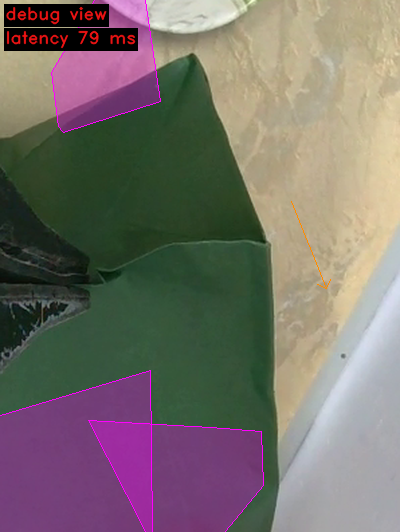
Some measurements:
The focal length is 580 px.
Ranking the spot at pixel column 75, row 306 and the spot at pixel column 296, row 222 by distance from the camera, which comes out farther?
The spot at pixel column 296, row 222.
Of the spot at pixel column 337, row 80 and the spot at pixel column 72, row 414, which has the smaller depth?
The spot at pixel column 72, row 414.
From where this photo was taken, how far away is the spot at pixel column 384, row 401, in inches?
About 13.7 inches.
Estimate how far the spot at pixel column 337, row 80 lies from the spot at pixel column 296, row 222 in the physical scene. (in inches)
About 2.8 inches.
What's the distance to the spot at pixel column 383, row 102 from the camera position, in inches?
About 11.3 inches.
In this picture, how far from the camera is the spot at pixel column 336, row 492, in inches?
About 14.4 inches.
